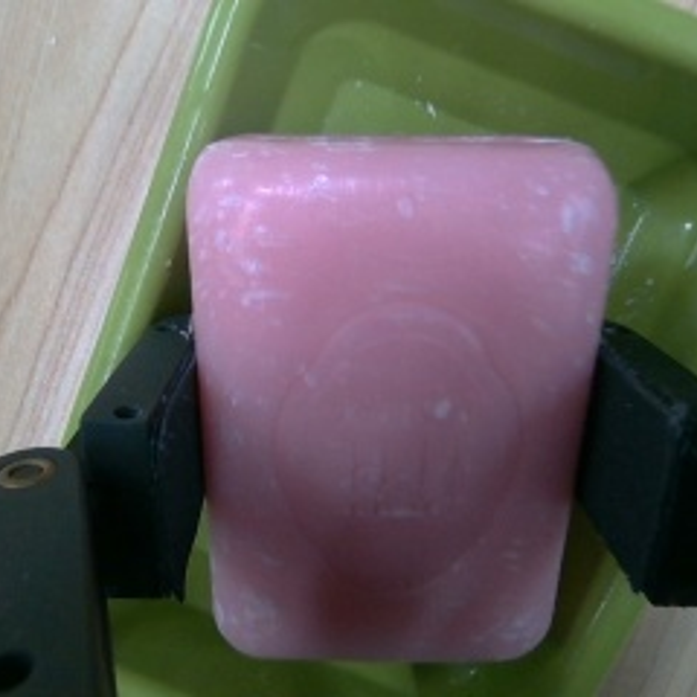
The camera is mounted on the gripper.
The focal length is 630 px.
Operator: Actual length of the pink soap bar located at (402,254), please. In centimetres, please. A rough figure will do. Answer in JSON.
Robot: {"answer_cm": 7}
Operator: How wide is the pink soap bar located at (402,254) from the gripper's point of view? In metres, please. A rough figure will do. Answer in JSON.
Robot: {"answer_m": 0.05}
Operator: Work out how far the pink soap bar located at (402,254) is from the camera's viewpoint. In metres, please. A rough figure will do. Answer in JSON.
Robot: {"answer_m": 0.07}
